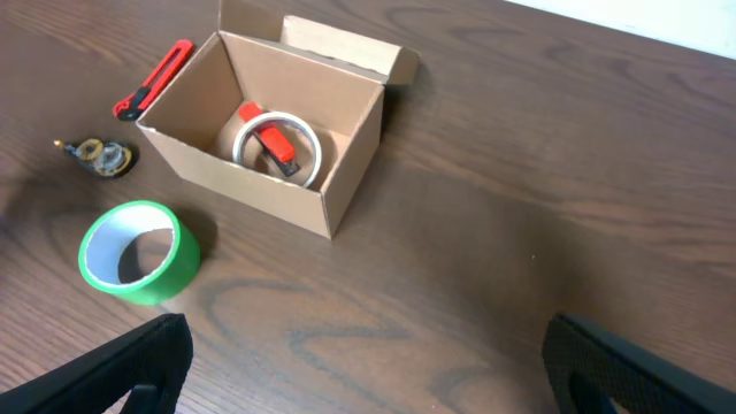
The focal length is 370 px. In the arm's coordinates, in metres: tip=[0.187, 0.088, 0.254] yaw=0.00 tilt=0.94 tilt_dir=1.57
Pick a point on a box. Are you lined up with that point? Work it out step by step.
Box: pixel (280, 61)
Going straight down, the gripper lands at: (364, 391)
Gap right in the image ≈ -0.093 m
Gap up in the image ≈ 0.308 m
Image right, in the arm's axes = (cos(yaw), sin(yaw)) = (cos(0.00), sin(0.00)) = (1.000, 0.000)
Image up, in the arm's axes = (-sin(yaw), cos(yaw)) = (0.000, 1.000)
Move = gap right * image right + gap up * image up = -0.093 * (1.000, 0.000) + 0.308 * (0.000, 1.000) = (-0.093, 0.308) m
Target = tip + move = (0.187, 0.088) + (-0.093, 0.308) = (0.094, 0.396) m
Length of the move = sqrt((-0.093)^2 + 0.308^2) = 0.322 m
Lined up (within 0.02 m)? 0.322 >= 0.02, so no
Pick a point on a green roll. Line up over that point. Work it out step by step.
Green roll: pixel (139, 217)
Going straight down, the gripper lands at: (364, 391)
Gap right in the image ≈ -0.227 m
Gap up in the image ≈ 0.152 m
Image right, in the arm's axes = (cos(yaw), sin(yaw)) = (cos(0.00), sin(0.00)) = (1.000, 0.000)
Image up, in the arm's axes = (-sin(yaw), cos(yaw)) = (0.000, 1.000)
Move = gap right * image right + gap up * image up = -0.227 * (1.000, 0.000) + 0.152 * (0.000, 1.000) = (-0.227, 0.152) m
Target = tip + move = (0.187, 0.088) + (-0.227, 0.152) = (-0.040, 0.240) m
Length of the move = sqrt((-0.227)^2 + 0.152^2) = 0.273 m
Lined up before moving (within 0.02 m)? 0.273 >= 0.02, so no
